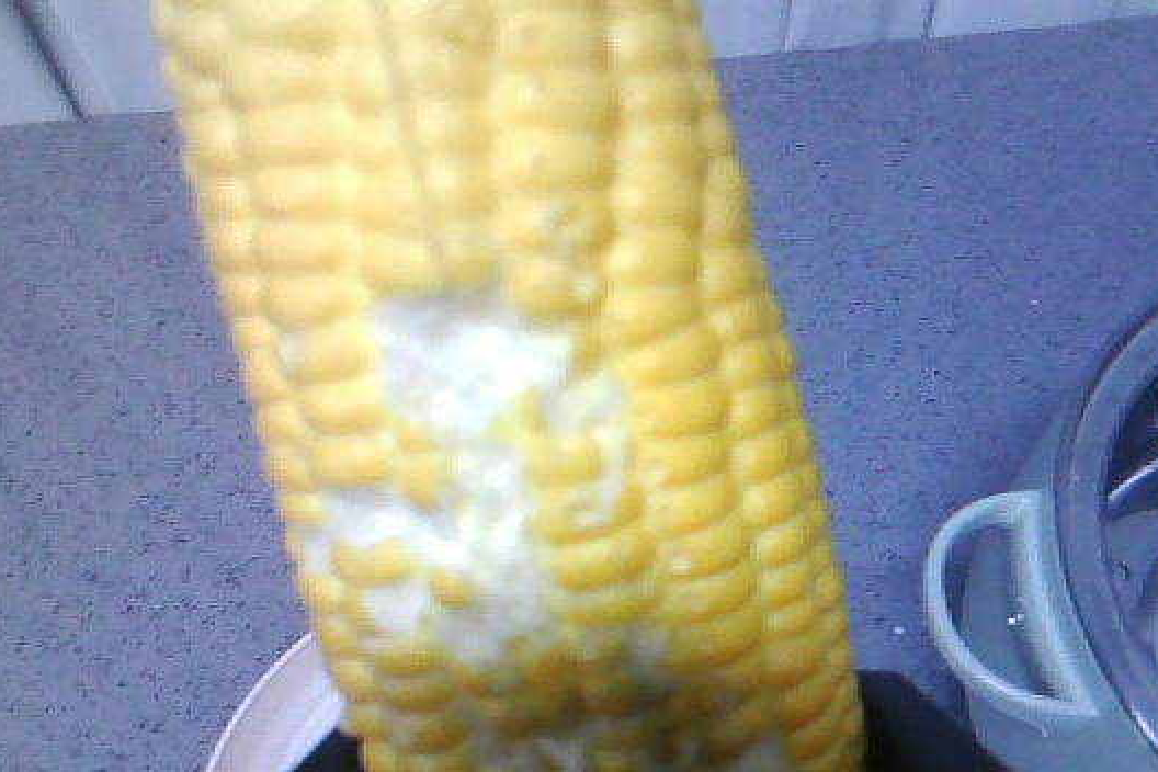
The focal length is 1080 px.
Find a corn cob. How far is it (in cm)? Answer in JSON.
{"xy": [477, 220], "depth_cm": 8.5}
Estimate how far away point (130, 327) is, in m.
0.54
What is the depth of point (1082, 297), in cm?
52.8
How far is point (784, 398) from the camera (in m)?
0.10
